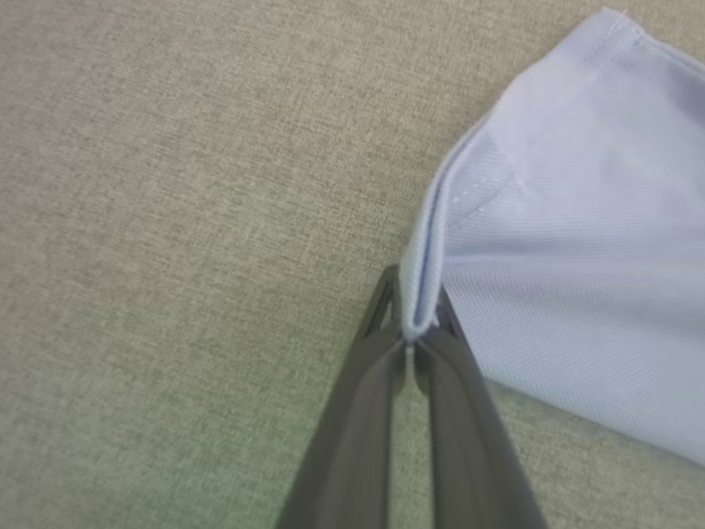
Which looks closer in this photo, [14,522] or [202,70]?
[14,522]

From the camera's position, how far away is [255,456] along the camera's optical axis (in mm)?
106

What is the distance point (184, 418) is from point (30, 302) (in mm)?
56

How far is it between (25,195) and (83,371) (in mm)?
58

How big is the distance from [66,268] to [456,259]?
0.112 metres

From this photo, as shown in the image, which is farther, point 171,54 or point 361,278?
point 171,54

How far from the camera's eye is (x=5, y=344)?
0.116 meters

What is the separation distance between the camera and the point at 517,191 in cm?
11.6

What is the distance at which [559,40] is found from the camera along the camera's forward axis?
0.130 meters

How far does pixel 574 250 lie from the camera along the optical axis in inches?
4.44

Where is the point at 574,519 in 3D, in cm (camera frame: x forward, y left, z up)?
(9.8, -5.8, -6.7)

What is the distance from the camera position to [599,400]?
0.341 ft

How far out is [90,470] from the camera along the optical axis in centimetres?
10.8

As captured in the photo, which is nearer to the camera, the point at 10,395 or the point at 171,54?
the point at 10,395

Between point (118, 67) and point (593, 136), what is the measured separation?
6.40 inches

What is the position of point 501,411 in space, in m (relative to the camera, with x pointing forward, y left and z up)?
(0.107, -0.041, -0.041)

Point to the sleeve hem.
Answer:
[427, 238]

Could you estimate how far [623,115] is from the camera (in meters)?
0.124
